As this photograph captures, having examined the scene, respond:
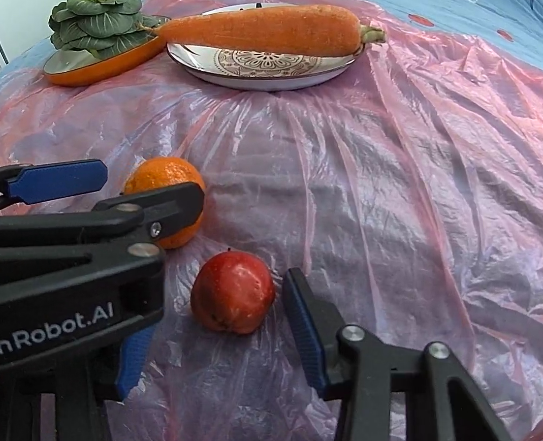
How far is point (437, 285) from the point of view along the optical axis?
11.6cm

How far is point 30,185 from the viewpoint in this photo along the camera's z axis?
0.347 ft

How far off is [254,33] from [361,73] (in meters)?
0.10

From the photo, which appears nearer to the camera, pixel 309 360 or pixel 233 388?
pixel 309 360

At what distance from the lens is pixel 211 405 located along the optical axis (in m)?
0.10

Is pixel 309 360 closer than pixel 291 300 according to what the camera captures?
Yes

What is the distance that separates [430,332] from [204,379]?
9.3 centimetres

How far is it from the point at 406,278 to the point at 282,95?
15.0 cm

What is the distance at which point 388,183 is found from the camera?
0.486 feet

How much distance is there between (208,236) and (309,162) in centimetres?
6.6

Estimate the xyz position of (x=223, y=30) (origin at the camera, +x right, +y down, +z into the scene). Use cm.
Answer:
(-3.6, -16.2, 22.0)

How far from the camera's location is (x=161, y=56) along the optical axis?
10.49 inches

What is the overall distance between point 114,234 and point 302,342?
0.213 ft

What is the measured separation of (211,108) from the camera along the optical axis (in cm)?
19.6

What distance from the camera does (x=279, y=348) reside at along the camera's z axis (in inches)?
4.41

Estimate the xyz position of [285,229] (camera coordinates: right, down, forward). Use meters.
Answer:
(0.006, 0.004, 0.139)

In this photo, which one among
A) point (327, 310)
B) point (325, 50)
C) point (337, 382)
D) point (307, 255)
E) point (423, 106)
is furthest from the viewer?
point (325, 50)

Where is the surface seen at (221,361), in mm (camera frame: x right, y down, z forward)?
(-18, 56, 110)

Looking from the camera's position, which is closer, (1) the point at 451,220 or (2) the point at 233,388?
(2) the point at 233,388

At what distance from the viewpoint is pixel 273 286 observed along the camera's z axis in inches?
4.53

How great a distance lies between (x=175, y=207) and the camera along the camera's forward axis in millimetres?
108

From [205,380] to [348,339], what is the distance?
62mm

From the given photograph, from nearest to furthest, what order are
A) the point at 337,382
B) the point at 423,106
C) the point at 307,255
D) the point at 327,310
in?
the point at 337,382
the point at 327,310
the point at 307,255
the point at 423,106
